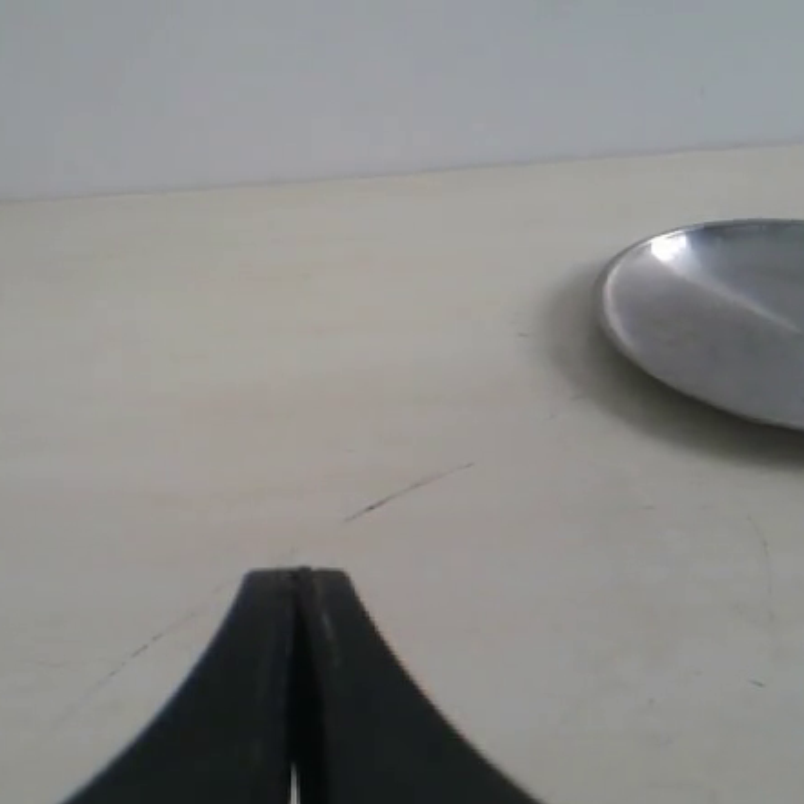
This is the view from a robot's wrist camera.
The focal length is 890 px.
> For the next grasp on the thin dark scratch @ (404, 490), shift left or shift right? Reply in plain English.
My answer: right.
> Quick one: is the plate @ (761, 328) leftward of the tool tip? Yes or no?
No.
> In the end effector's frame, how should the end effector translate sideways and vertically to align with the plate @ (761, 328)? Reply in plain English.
It's 234mm right and 56mm down in the gripper's frame.
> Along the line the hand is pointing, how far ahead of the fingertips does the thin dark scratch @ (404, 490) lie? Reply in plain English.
Approximately 247mm.
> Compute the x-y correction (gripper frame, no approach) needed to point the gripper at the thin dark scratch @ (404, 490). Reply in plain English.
The gripper should go 47mm right and 102mm down.
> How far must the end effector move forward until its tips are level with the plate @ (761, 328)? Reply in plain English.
The plate @ (761, 328) is 338mm ahead.
